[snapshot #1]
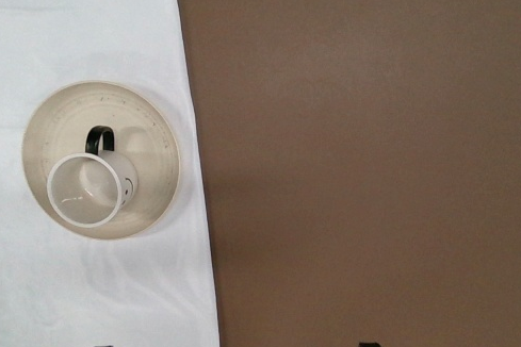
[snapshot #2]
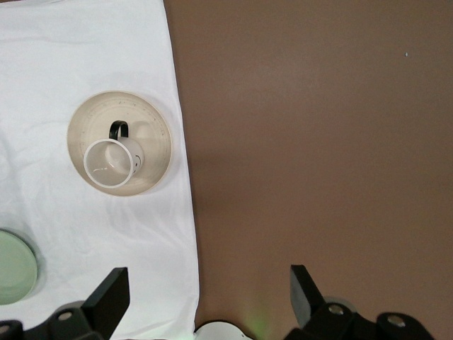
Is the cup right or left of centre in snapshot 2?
left
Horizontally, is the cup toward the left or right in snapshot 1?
left
